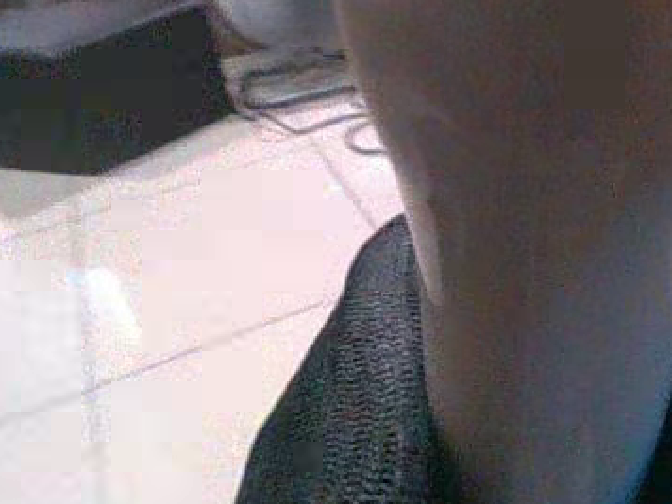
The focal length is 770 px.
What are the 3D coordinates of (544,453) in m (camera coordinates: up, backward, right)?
(-0.015, -0.058, 0.016)

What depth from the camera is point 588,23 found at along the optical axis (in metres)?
0.058

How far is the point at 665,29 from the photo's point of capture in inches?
2.26

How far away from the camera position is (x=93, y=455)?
108.6 cm

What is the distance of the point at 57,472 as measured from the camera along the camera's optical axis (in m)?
1.077

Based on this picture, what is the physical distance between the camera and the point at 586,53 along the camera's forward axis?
0.193 ft

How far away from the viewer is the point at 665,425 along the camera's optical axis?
0.060m

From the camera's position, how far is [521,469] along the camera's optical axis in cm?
6.0

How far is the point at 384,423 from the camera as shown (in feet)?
0.195

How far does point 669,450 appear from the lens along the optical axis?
0.195 ft

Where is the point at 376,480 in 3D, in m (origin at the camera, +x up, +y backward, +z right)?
(-0.016, -0.055, 0.003)

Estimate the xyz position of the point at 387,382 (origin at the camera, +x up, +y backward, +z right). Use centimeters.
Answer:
(-1.1, -6.3, 0.4)
